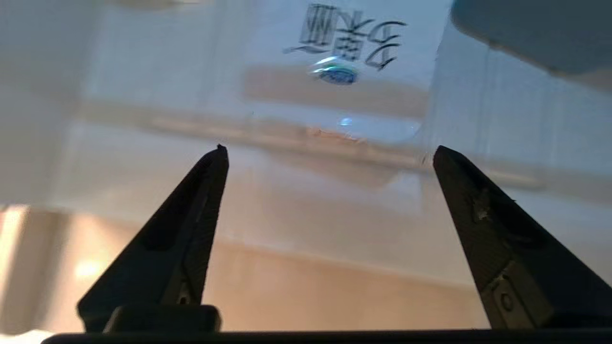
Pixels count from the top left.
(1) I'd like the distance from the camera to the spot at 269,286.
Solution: Along the camera's viewing axis, the spot at 269,286 is 20.0 centimetres out.
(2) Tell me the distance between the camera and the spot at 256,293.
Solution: The z-distance from the camera to the spot at 256,293 is 20.1 centimetres.
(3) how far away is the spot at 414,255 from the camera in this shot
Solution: From where the picture was taken, the spot at 414,255 is about 19.2 centimetres away.
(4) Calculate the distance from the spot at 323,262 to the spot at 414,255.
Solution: The vector from the spot at 323,262 to the spot at 414,255 has a length of 5.6 centimetres.
